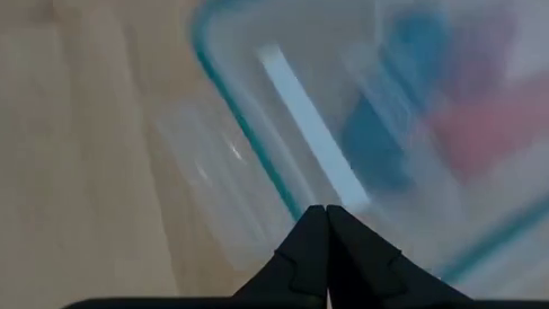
Question: Check whether the distance from the camera to the spot at pixel (298, 235) is below 200 millimetres. Answer yes or no.
Answer: yes

Question: Looking from the camera, how much further away is the spot at pixel (299, 184) than the spot at pixel (304, 272)? Answer in a sentence.
Answer: The front-to-back separation from the spot at pixel (304, 272) back to the spot at pixel (299, 184) is 178 millimetres.

Question: Say the depth of the spot at pixel (374, 267). Answer in a sentence.
Answer: The z-distance from the camera to the spot at pixel (374, 267) is 66 millimetres.

Question: Quick one: depth of the spot at pixel (149, 157)? Answer in a sentence.
Answer: Seen from the camera, the spot at pixel (149, 157) lies at a depth of 247 millimetres.

Question: How far is the spot at pixel (299, 184) from the spot at pixel (525, 294)? Answer in a sentence.
Answer: As the crow flies, the spot at pixel (299, 184) to the spot at pixel (525, 294) is 161 millimetres.

